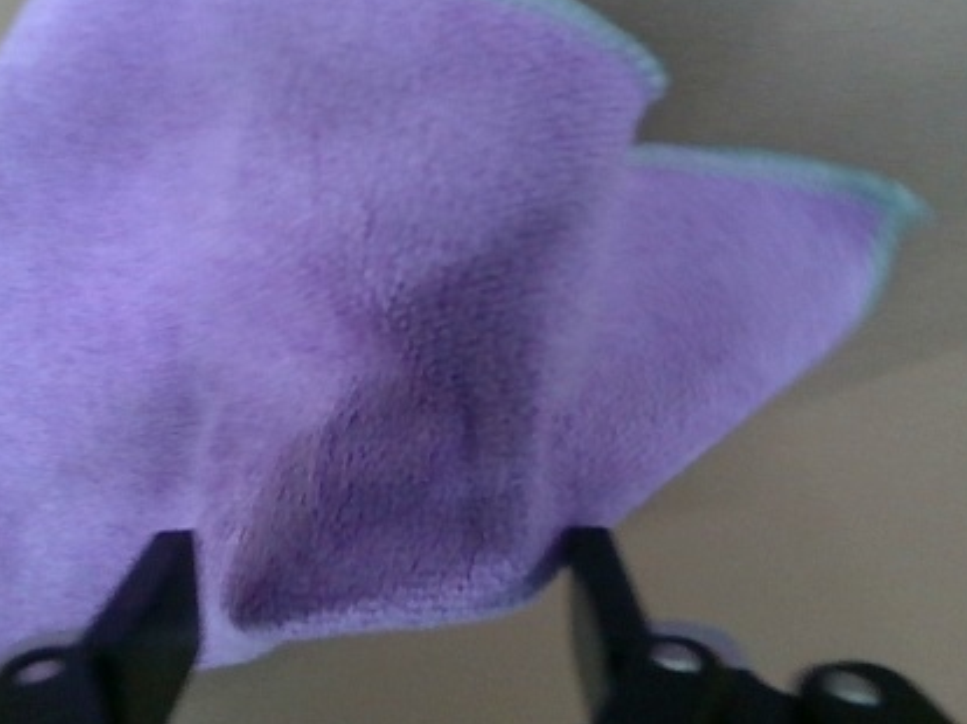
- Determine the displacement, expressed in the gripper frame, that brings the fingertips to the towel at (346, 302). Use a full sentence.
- The arm brings its fingertips to the towel by translating the gripper 0.6 cm to the left, 4.9 cm up and 0.4 cm back.
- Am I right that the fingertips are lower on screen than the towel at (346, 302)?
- Yes.
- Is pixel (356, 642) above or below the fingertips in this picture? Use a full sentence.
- In the picture, pixel (356, 642) is below the fingertips.
